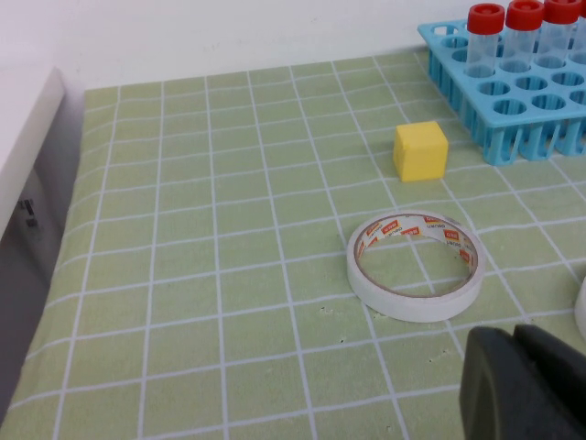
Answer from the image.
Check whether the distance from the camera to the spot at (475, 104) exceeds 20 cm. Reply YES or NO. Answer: YES
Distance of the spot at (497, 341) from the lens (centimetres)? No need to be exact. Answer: 10 cm
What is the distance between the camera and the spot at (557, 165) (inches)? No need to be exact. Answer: 19 in
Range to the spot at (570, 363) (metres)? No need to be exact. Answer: 0.10 m
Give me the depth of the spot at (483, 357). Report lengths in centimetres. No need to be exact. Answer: 10 cm
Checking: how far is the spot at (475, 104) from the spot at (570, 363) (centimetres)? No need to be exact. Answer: 41 cm
